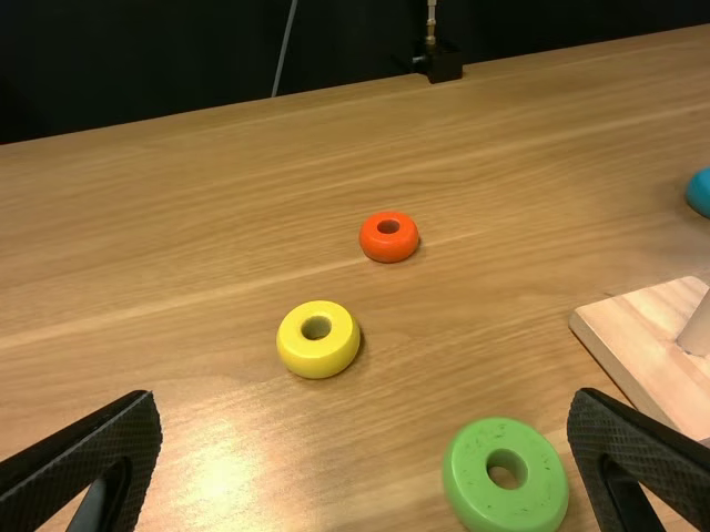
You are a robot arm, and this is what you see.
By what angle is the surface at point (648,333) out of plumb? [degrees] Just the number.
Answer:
89
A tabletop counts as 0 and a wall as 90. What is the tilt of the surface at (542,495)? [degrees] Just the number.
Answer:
1
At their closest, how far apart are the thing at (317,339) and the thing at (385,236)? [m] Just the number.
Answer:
0.061
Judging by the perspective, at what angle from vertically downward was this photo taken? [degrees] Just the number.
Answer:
48
